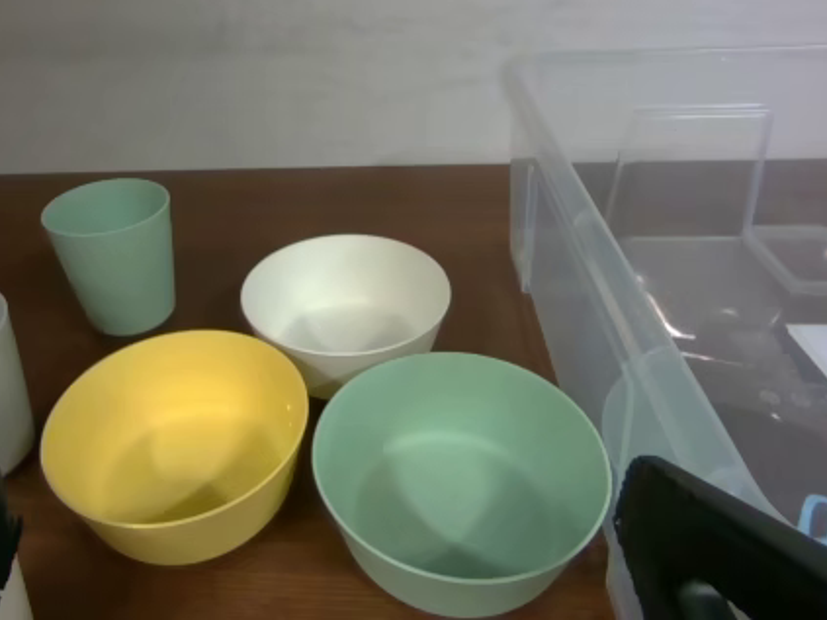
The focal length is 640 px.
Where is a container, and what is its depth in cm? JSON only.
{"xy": [732, 171], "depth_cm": 45.0}
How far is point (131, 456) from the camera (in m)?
0.30
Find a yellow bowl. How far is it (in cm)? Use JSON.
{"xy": [178, 421], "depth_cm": 31.5}
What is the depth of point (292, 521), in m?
0.29
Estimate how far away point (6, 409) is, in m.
0.31
